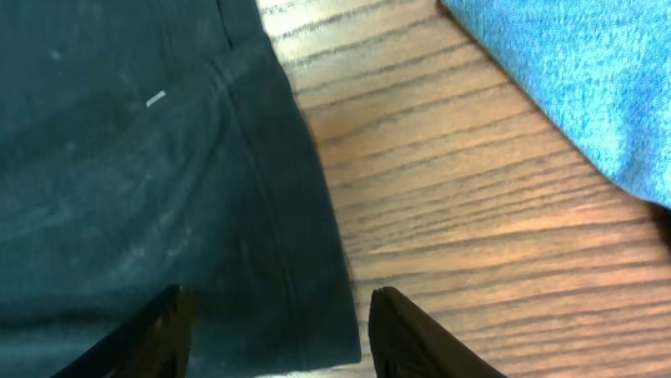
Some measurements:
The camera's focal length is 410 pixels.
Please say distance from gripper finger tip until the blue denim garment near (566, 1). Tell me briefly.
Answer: Close to 13.0cm.
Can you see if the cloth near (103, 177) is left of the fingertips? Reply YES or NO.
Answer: YES
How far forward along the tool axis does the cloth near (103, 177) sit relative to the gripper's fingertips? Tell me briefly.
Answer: About 6.8cm along the axis.
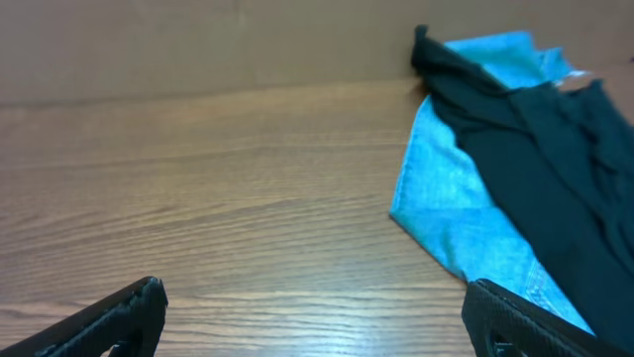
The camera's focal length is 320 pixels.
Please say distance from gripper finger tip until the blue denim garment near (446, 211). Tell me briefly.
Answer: Close to 31.5cm.
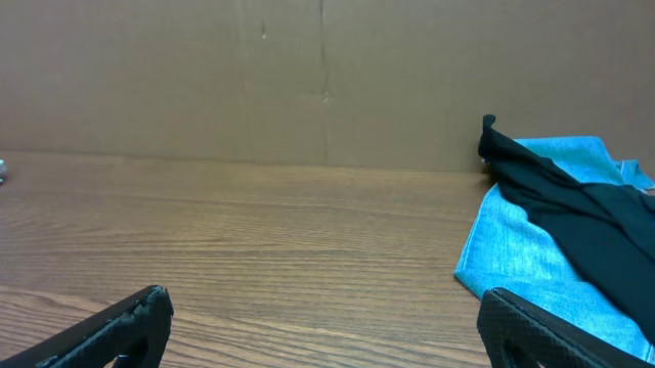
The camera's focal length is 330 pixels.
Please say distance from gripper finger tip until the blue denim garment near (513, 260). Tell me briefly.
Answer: Close to 35.7cm.
